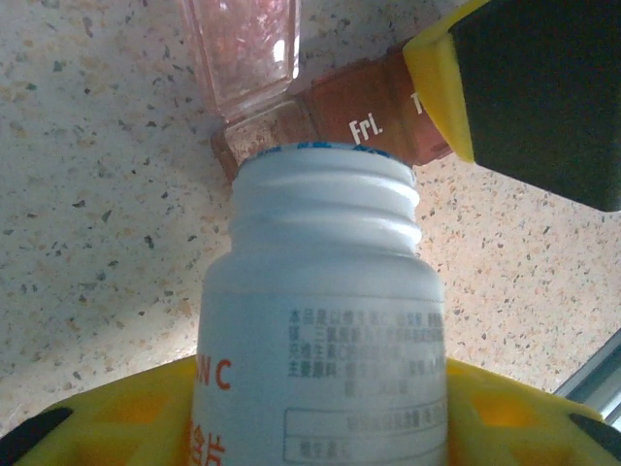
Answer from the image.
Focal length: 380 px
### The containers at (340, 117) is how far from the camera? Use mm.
113 mm.

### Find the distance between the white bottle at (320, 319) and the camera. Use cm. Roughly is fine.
Close to 6 cm.

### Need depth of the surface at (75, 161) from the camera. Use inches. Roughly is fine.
Depth: 4 in.

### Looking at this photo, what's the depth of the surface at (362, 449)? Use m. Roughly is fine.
Close to 0.05 m.

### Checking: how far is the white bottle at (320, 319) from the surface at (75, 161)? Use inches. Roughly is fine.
That's roughly 4 in.

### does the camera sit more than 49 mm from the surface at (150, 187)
Yes

